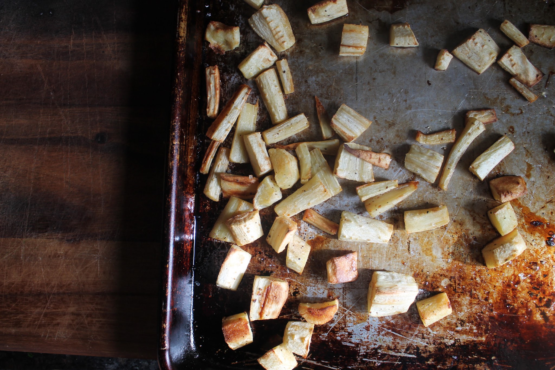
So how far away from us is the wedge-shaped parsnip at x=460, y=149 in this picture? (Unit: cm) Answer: The camera is 28.7 cm from the wedge-shaped parsnip at x=460, y=149.
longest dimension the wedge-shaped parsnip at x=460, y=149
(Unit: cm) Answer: Roughly 6.0 cm at its longest.
